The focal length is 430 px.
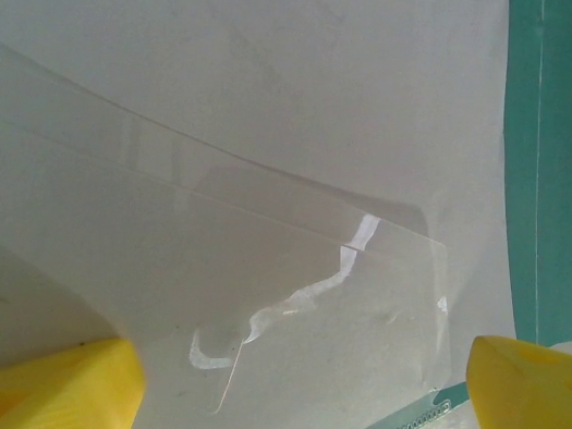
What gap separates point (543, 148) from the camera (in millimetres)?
134

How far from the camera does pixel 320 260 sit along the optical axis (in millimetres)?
107

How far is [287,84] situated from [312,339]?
0.209 feet

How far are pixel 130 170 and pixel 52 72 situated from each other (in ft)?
0.07

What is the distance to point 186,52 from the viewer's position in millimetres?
81

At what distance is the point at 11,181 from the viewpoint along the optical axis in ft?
0.24

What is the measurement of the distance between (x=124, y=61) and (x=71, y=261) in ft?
0.13

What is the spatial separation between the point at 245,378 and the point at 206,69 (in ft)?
0.24

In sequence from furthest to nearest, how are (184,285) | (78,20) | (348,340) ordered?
(348,340) > (184,285) > (78,20)

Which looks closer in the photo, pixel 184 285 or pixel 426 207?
pixel 184 285

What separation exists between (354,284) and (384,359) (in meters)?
0.03

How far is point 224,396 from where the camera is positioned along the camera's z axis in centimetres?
10.3

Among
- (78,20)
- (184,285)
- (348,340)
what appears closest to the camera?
(78,20)

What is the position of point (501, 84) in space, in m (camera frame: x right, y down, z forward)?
(0.061, -0.037, 0.119)

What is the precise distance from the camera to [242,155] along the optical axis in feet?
0.30

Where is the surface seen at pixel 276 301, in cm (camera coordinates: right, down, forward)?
(-0.2, 2.1, 10.4)

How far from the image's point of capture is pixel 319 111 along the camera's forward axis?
96mm

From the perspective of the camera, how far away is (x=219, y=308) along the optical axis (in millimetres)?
97

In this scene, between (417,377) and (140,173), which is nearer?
(140,173)

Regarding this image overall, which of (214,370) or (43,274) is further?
(214,370)

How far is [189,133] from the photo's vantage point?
85mm

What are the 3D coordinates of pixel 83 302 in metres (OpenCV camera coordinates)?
(-0.039, 0.017, 0.084)

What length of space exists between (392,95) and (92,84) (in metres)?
0.07
